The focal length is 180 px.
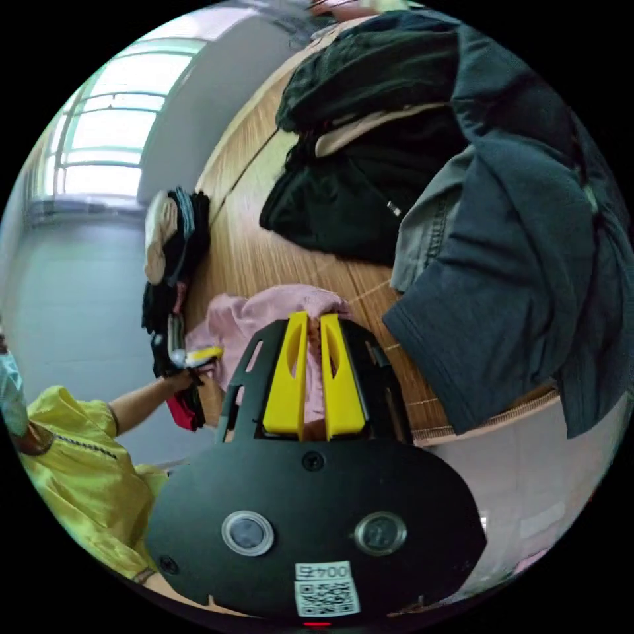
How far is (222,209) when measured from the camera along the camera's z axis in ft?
2.050

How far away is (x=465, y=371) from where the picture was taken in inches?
5.87

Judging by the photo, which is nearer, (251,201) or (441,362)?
(441,362)

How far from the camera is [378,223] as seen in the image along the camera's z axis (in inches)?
8.41

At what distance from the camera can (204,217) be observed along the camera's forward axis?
0.709 meters

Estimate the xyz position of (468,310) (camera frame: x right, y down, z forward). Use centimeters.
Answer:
(14.6, -1.2, 14.4)

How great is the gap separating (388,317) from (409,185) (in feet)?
0.569

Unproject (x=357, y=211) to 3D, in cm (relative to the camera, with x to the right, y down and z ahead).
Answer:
(5.6, -15.8, 23.1)

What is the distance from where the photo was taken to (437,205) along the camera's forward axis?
155mm

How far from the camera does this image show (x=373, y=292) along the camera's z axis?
0.246 m

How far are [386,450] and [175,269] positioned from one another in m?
1.054

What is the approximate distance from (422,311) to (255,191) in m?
0.558

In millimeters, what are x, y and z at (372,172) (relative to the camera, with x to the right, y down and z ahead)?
(78, -218, 208)

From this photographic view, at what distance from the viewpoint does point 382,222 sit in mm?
210

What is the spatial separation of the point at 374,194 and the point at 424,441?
1.118ft

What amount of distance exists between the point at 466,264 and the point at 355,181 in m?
0.201

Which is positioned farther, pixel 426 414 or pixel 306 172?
pixel 306 172

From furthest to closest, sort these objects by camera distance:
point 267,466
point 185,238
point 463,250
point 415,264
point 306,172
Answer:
1. point 185,238
2. point 306,172
3. point 415,264
4. point 463,250
5. point 267,466

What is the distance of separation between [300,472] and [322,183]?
358mm

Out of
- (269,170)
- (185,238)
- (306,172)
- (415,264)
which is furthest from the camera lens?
(185,238)

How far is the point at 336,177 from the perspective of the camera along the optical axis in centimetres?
25.0

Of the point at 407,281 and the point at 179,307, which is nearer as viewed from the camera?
the point at 407,281

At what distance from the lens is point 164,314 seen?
972 millimetres
